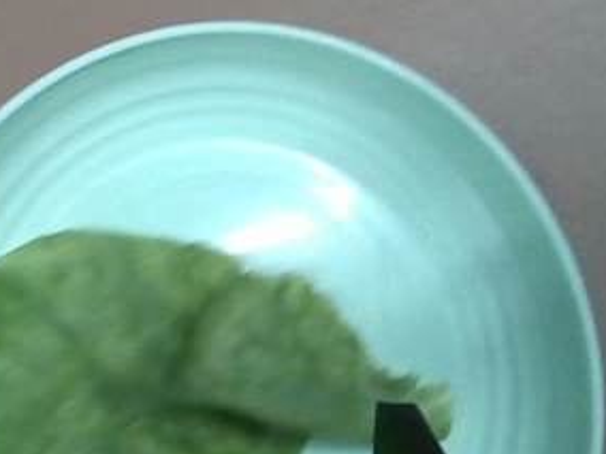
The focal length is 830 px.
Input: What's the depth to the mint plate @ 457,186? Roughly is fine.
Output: Approximately 26 cm
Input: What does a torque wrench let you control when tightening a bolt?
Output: How much torque is applied
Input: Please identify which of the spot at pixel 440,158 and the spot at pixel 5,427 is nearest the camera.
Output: The spot at pixel 5,427
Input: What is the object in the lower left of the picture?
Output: It is a green leaf that looks like lettuce.
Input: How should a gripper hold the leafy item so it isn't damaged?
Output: Gently, with a light grip
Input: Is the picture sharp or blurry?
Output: The picture is somewhat blurry, with soft edges and little fine detail.
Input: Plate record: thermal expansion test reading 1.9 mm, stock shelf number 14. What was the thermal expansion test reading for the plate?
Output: 1.9 mm
